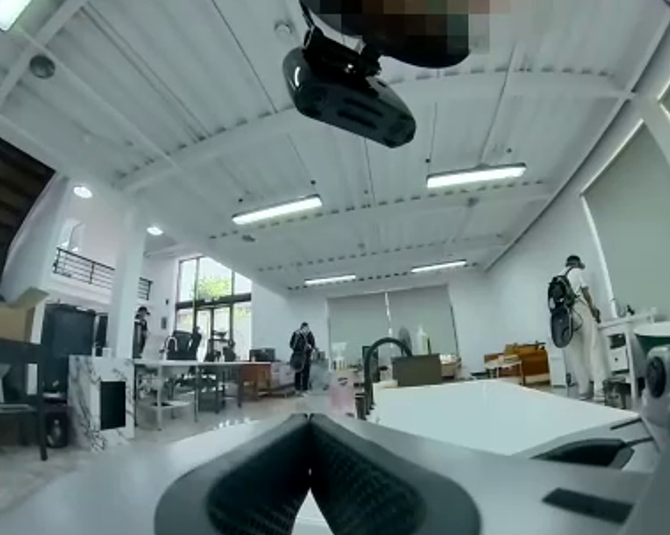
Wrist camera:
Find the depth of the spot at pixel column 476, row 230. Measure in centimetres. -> Roughly 491.6 cm from the viewpoint.
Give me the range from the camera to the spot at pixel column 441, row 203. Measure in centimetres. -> 380.6 cm, roughly.
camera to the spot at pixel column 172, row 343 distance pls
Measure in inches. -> Its depth is about 129.6 in.
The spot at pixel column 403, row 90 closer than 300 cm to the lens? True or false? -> True.
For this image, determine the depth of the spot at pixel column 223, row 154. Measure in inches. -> It's 95.4 in away.
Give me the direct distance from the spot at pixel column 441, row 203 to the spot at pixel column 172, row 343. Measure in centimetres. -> That's roughly 438.7 cm.
